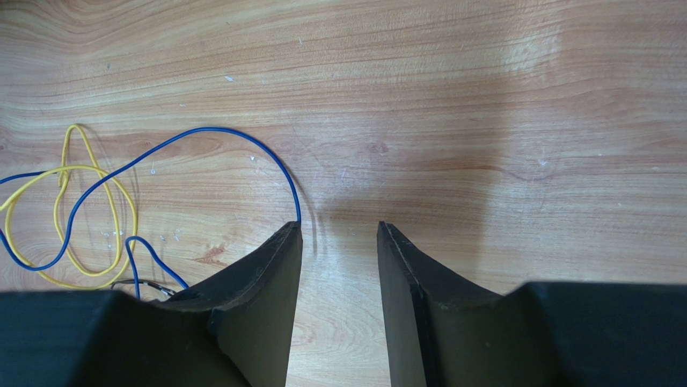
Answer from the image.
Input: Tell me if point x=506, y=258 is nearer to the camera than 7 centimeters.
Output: No.
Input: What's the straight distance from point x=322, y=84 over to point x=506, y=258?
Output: ~10.7 centimeters.
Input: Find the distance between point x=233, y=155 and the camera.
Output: ~17.7 centimeters.
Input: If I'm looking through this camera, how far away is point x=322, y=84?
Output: ~15.3 centimeters.
